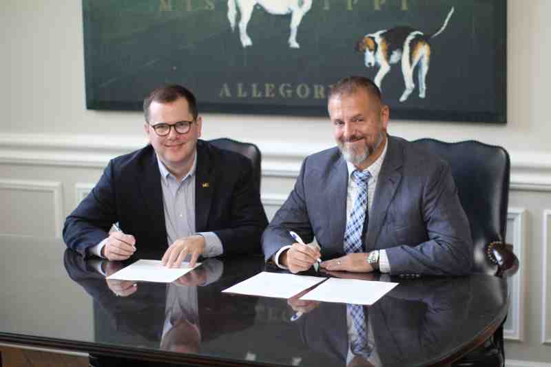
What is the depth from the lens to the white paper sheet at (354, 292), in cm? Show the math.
Edges: (299, 299), (398, 283)
True span parallel to the image plane ≈ 30.1 cm
Span in pixels = √((398 − 299)² + (299 − 283)²) = 100 px
Focal length ≈ 860 px
Distance = focal length × true span / span in pixels = 860 × 30.1 / 100 = 258.9 cm
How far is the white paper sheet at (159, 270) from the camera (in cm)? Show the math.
Edges: (107, 278), (201, 263)
True span parallel to the image plane ≈ 32.3 cm
Span in pixels = √((201 − 107)² + (278 − 263)²) = 95 px
Distance = focal length × true span / span in pixels = 860 × 32.3 / 95 = 292.4 cm
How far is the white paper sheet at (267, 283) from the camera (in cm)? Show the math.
Edges: (222, 291), (325, 278)
True span parallel to the image plane ≈ 32.6 cm
Span in pixels = √((325 − 222)² + (291 − 278)²) = 104 px
Distance = focal length × true span / span in pixels = 860 × 32.6 / 104 = 269.6 cm
